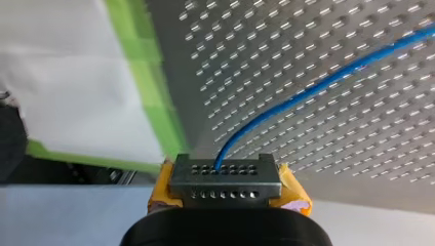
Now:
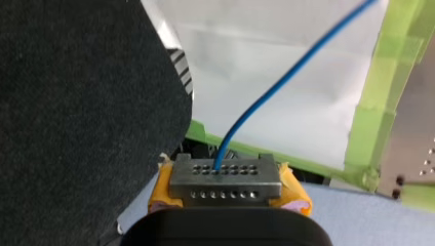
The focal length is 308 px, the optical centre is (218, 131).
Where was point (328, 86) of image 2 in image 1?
[113, 91]
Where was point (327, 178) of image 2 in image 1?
hidden
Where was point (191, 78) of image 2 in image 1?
[15, 98]
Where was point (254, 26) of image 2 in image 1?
[28, 40]
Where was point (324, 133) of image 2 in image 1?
[136, 135]
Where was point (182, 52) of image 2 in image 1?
out of view
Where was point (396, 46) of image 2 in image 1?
[137, 48]
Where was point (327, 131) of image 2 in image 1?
[136, 132]
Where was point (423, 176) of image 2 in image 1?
hidden
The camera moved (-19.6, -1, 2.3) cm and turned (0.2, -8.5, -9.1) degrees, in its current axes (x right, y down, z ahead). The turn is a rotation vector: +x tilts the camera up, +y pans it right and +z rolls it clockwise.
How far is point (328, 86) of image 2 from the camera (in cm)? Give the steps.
Same point in image 1: (113, 91)
Lens distortion: small
Without the rotation = (113, 91) rotated by (-0.2, 8.5, 9.1) degrees = (169, 82)
Shift in x = 169 − 328 = -159 px
Pixels from centre = 169 − 218 = -49 px
Depth = (focal length × move right − pixels from centre × move ahead) ÷ shift = (308 × (-19.6) − (-49) × 2.3) ÷ (-159) = (-6036.8 − (-112.7)) ÷ (-159) = -5924.1 ÷ (-159) = 37.3 cm
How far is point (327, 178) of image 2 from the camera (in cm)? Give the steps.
Same point in image 1: hidden, so can't triangulate
Depth by eye ≈ 50.1 cm
